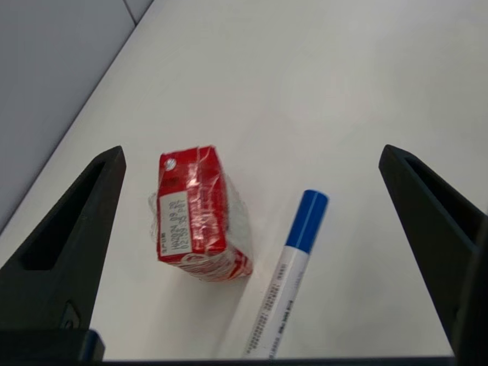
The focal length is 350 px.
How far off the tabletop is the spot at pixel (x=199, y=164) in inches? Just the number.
3.4
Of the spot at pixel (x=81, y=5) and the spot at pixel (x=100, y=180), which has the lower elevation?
spot at pixel (x=81, y=5)
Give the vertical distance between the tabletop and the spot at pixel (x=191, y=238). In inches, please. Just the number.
3.4
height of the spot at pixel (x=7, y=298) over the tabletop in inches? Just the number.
6.5
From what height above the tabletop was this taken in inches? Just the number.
9.0
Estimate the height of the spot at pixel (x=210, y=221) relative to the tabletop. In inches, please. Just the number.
3.4
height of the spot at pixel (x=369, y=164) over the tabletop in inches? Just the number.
0.0
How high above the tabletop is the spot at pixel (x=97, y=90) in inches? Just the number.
0.0
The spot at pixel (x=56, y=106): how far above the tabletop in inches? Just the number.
0.8
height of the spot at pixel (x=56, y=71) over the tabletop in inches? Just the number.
1.5
